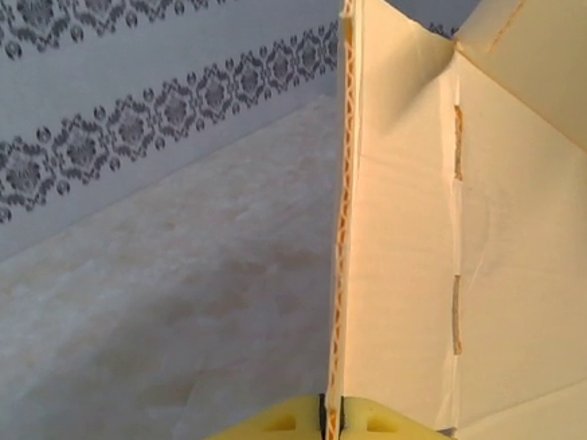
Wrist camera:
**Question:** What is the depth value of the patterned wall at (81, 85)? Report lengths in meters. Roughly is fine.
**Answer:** 0.51 meters

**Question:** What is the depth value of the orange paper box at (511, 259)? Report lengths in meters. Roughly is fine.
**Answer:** 0.16 meters

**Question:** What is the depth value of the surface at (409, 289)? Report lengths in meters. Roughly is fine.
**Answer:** 0.12 meters

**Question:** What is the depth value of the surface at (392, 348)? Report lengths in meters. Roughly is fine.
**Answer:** 0.11 meters

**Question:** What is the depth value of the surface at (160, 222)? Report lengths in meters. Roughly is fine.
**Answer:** 0.55 meters

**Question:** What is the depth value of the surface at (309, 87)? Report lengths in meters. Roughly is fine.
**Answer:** 0.78 meters

